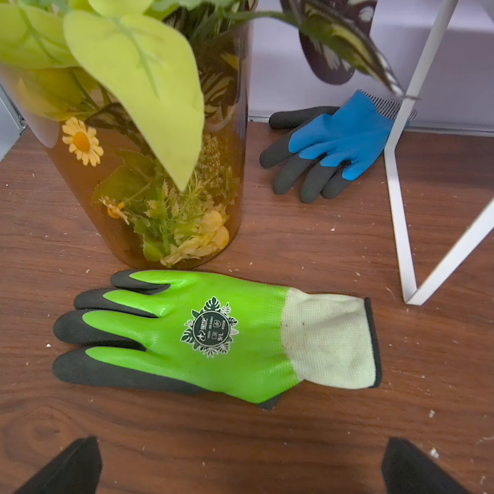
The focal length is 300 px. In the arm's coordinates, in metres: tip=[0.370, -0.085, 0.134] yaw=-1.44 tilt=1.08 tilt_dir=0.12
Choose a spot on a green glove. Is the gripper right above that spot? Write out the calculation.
Green glove: pixel (213, 338)
Where the gripper would land: (230, 467)
Gap right in the picture: about -0.013 m
Gap up in the picture: about 0.075 m
Picture right, in the arm's axes = (cos(yaw), sin(yaw)) = (cos(-1.44), sin(-1.44)) = (0.130, -0.991)
Picture up, in the arm's axes = (-sin(yaw), cos(yaw)) = (0.991, 0.130)
Move = gap right * picture right + gap up * picture up = -0.013 * (0.130, -0.991) + 0.075 * (0.991, 0.130) = (0.073, 0.023) m
Goal = tip + move = (0.370, -0.085) + (0.073, 0.023) = (0.443, -0.062) m
Distance to move = sqrt(0.073^2 + 0.023^2) = 0.077 m
Lined up (within 0.02 m)? 0.077 >= 0.02, so no
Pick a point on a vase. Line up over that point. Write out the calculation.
Vase: pixel (149, 182)
Where the gripper would land: (230, 467)
Gap right in the picture: about -0.055 m
Gap up in the picture: about 0.142 m
Picture right, in the arm's axes = (cos(yaw), sin(yaw)) = (cos(-1.44), sin(-1.44)) = (0.130, -0.991)
Picture up, in the arm's axes = (-sin(yaw), cos(yaw)) = (0.991, 0.130)
Move = gap right * picture right + gap up * picture up = -0.055 * (0.130, -0.991) + 0.142 * (0.991, 0.130) = (0.134, 0.073) m
Goal = tip + move = (0.370, -0.085) + (0.134, 0.073) = (0.504, -0.012) m
Distance to move = sqrt(0.134^2 + 0.073^2) = 0.153 m
Lined up to begin with (within 0.02 m)? 0.153 >= 0.02, so no
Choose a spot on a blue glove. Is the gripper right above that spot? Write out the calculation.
Blue glove: pixel (338, 141)
Where the gripper would land: (230, 467)
Gap right in the picture: about 0.116 m
Gap up in the picture: about 0.285 m
Picture right, in the arm's axes = (cos(yaw), sin(yaw)) = (cos(-1.44), sin(-1.44)) = (0.130, -0.991)
Picture up, in the arm's axes = (-sin(yaw), cos(yaw)) = (0.991, 0.130)
Move = gap right * picture right + gap up * picture up = 0.116 * (0.130, -0.991) + 0.285 * (0.991, 0.130) = (0.298, -0.078) m
Goal = tip + move = (0.370, -0.085) + (0.298, -0.078) = (0.668, -0.163) m
Distance to move = sqrt(0.298^2 + (-0.078)^2) = 0.308 m
Lined up (within 0.02 m)? 0.308 >= 0.02, so no
